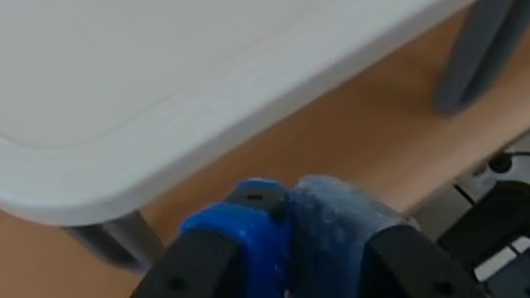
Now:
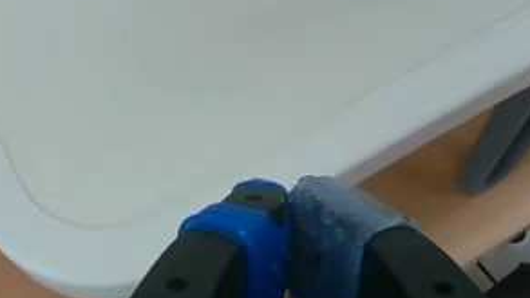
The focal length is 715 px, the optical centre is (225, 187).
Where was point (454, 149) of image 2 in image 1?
[430, 70]
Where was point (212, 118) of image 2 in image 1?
[169, 34]
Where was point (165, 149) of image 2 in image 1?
[122, 67]
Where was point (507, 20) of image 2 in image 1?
out of view
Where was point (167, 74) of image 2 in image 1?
out of view
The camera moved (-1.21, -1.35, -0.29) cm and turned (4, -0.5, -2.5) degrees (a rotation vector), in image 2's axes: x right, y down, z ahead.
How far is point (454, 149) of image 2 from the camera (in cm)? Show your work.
Match in image 1: (430, 70)
Lens distortion: small
With the camera's turn undone = (430, 70) rotated by (-4, 0.5, 2.5) degrees = (439, 130)
Disparity in y = 130 - 149 = -19 px
Pixels from centre = 130 - 187 = -57 px
Depth = (focal length · move down - pixels from centre · move ahead) / disparity = (715 · (-1.35) - (-57) · (-0.29)) / (-19) = (-965.25 - 16.53) / (-19) = -981.78 / (-19) = 51.7 cm
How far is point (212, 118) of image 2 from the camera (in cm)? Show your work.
Match in image 1: (169, 34)
Lens distortion: small
With the camera's turn undone = (169, 34) rotated by (-4, 0.5, 2.5) degrees = (181, 83)
Disparity in y = 83 - 118 = -35 px
Pixels from centre = 83 - 187 = -104 px
Depth = (focal length · move down - pixels from centre · move ahead) / disparity = (715 · (-1.35) - (-104) · (-0.29)) / (-35) = (-965.25 - 30.16) / (-35) = -995.41 / (-35) = 28.4 cm
